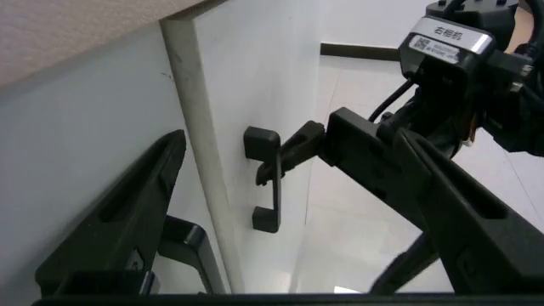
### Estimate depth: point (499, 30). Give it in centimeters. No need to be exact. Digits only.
19

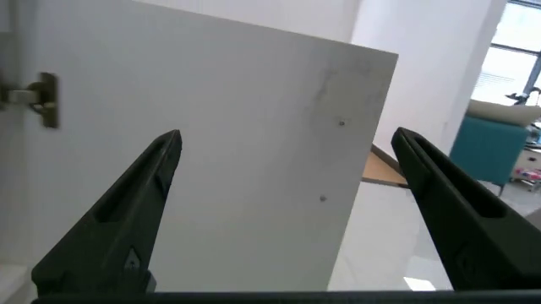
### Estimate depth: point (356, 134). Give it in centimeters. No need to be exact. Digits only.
40

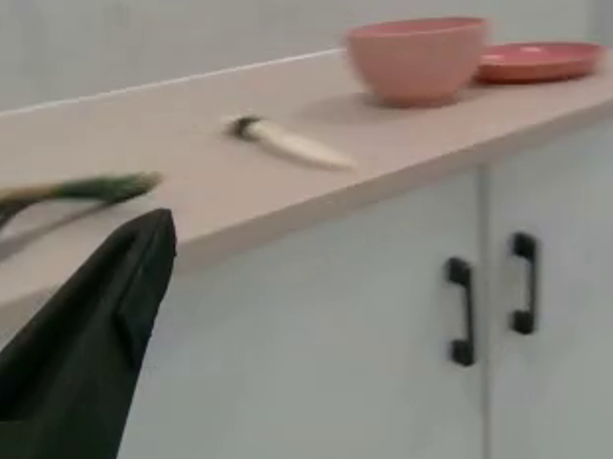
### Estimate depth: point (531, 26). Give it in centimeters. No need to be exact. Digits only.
138

